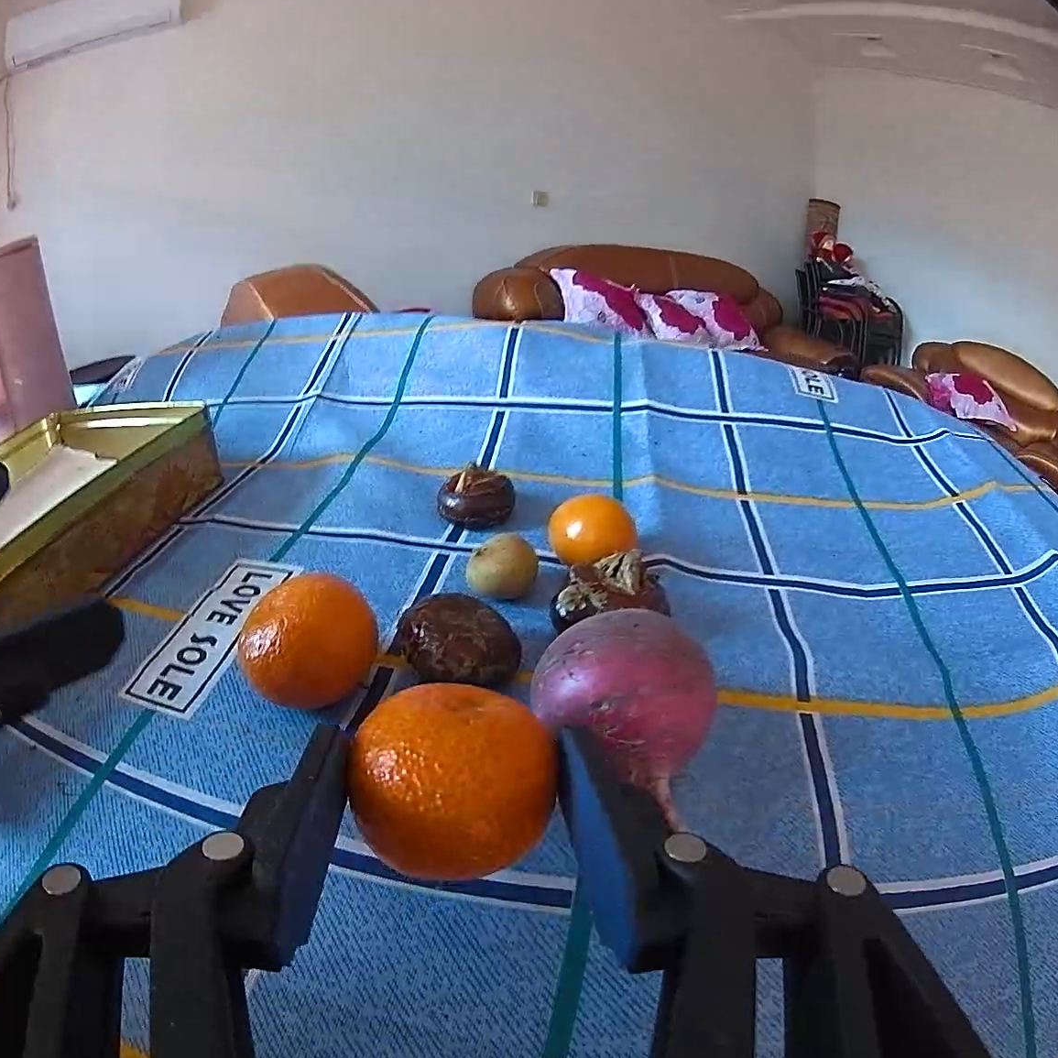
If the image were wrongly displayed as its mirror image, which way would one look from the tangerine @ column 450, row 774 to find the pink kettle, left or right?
Right
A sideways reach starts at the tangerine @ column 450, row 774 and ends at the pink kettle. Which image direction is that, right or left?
Left
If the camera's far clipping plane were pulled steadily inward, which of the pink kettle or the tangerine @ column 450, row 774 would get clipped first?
The pink kettle
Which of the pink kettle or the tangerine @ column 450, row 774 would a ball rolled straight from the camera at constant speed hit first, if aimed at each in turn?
The tangerine
